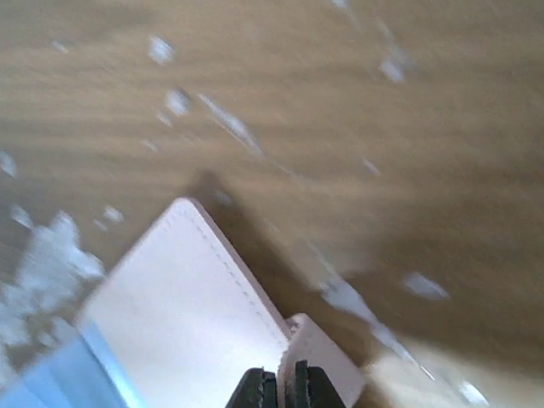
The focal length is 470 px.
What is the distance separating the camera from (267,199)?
0.398 ft

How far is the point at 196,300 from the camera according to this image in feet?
0.42

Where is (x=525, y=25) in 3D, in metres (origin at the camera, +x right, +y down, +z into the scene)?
(0.048, -0.034, 0.089)

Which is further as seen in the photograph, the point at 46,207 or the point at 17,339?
the point at 17,339

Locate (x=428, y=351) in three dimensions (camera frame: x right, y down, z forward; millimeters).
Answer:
(36, 34, 106)

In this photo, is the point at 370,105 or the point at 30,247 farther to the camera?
the point at 30,247

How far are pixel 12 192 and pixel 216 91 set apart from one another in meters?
0.10

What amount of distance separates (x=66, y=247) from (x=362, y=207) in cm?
10.7

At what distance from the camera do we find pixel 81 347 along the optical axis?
158 millimetres

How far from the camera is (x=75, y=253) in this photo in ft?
0.53

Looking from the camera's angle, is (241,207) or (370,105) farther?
(241,207)

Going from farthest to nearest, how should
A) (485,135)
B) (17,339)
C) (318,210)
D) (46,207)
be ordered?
(17,339), (46,207), (318,210), (485,135)

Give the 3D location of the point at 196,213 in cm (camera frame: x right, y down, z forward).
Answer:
(-2.0, 0.3, 12.9)

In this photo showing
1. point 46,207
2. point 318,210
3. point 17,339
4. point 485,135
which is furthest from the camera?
point 17,339

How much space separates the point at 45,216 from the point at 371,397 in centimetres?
12.5

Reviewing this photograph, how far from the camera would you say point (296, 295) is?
0.397 feet

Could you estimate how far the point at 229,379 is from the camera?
0.13 meters

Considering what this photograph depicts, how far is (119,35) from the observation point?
138 mm

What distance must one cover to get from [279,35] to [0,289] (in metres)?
0.15

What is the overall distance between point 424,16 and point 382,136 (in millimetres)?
25

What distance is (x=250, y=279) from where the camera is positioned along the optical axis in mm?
123

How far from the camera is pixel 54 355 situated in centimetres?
16.5
